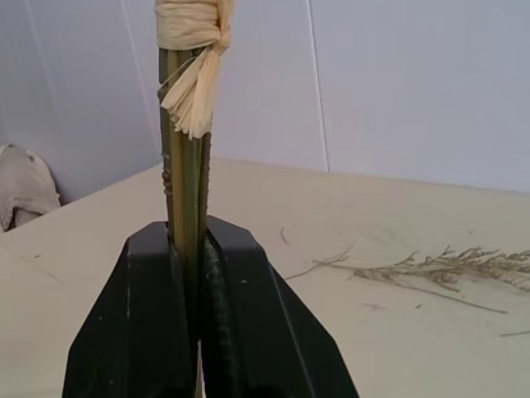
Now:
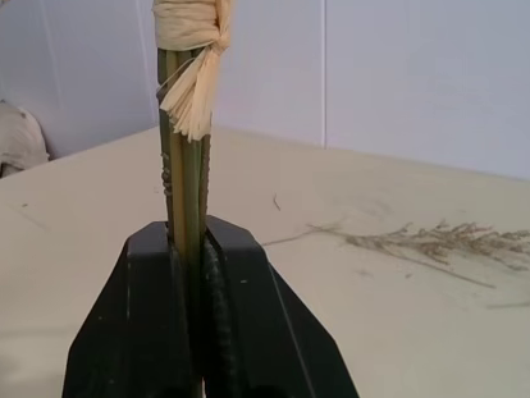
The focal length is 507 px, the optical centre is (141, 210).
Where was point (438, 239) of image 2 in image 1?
[445, 266]
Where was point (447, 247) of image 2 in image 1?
[456, 273]
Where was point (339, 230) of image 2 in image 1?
[346, 263]
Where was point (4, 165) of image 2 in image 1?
[16, 209]
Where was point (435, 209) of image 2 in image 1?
[442, 232]
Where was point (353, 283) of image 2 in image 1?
[364, 318]
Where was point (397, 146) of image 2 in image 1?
[399, 167]
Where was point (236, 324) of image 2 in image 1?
on the gripper
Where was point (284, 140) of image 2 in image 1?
[288, 167]
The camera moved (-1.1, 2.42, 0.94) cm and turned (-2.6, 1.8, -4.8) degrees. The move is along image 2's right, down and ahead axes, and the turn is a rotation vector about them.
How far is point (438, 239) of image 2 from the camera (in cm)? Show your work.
Same point in image 1: (445, 266)
Lens distortion: small
Corrected for the turn = (445, 266) rotated by (2.6, -1.8, 4.8) degrees = (418, 266)
Parallax in y = 266 - 239 = 27 px
Pixels from centre = 266 - 210 = 56 px
Depth = (focal length * move down - pixels from centre * move ahead) / parallax = (507 * 2.42 - 56 * 0.94) / 27 = (1226.94 - 52.64) / 27 = 1174.3 / 27 = 43.5 cm
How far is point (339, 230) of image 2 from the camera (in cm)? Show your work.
Same point in image 1: (346, 263)
Lens distortion: small
Corrected for the turn = (346, 263) rotated by (2.6, -1.8, 4.8) degrees = (323, 255)
Parallax in y = 255 - 230 = 25 px
Pixels from centre = 255 - 210 = 45 px
Depth = (focal length * move down - pixels from centre * move ahead) / parallax = (507 * 2.42 - 45 * 0.94) / 25 = (1226.94 - 42.3) / 25 = 1184.64 / 25 = 47.4 cm
